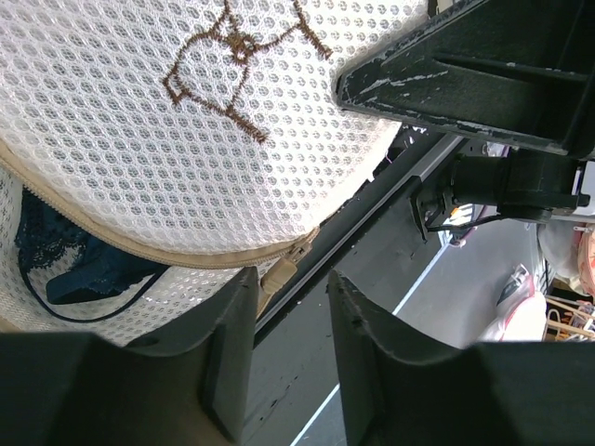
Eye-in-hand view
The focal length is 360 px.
> How far must I push the gripper forward so the fingertips line up with the dark navy bra at <51, 255>?
About 3.2 cm.
> With respect to the gripper, is the dark navy bra at <51, 255> located on the left or on the right?
Left.
